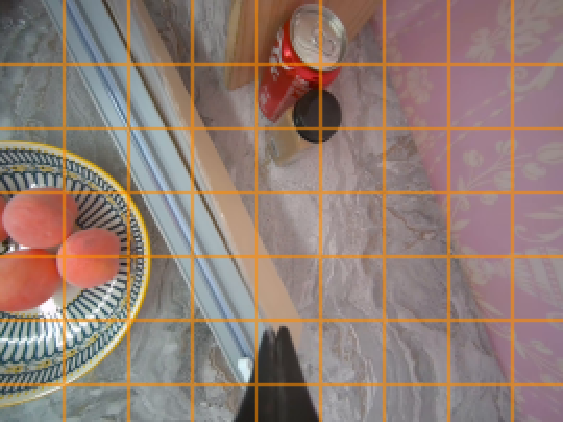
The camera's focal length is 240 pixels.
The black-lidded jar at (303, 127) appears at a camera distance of 0.207 m.
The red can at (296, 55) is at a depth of 0.198 m.
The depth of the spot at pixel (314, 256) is 0.318 m.
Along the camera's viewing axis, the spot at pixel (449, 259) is 0.388 m out.
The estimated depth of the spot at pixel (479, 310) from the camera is 0.415 m.
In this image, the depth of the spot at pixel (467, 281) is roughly 0.398 m.
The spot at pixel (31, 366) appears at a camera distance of 0.208 m.
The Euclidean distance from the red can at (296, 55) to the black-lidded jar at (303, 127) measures 0.056 m.
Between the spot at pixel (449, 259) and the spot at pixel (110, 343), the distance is 0.460 m.
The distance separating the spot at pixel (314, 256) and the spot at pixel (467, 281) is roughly 0.276 m.
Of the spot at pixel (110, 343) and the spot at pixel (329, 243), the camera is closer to the spot at pixel (110, 343).
